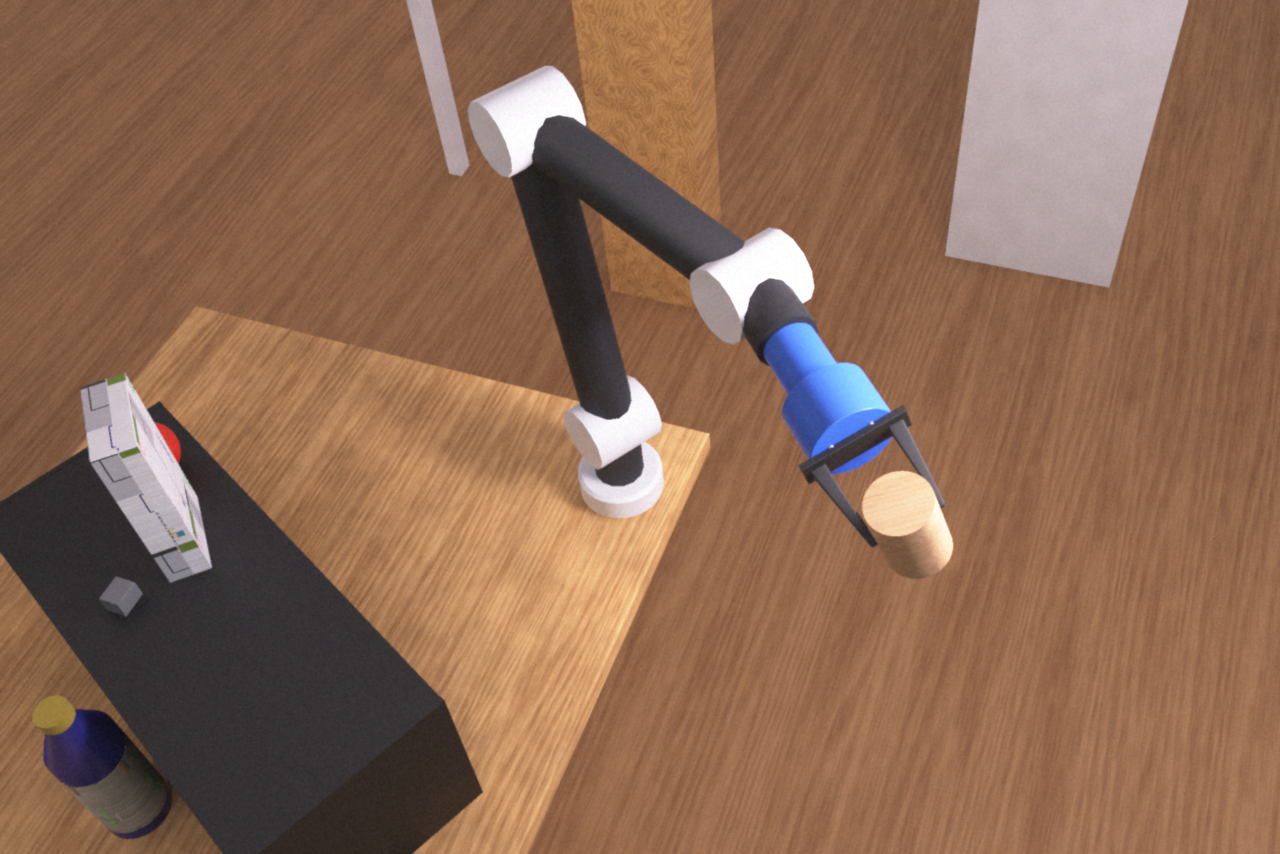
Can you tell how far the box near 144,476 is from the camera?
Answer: 1.05 meters
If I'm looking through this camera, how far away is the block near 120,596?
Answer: 1.12 meters
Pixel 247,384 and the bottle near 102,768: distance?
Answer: 0.57 meters
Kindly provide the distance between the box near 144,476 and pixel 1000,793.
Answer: 1.33 meters
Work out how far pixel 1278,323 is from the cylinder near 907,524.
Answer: 1.87 meters
